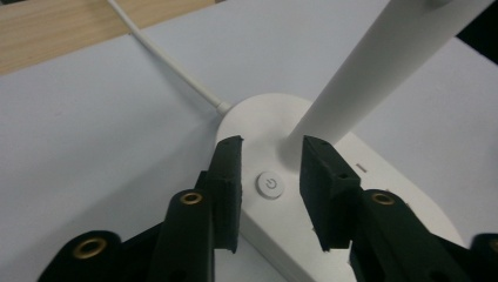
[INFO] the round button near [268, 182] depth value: 6 in
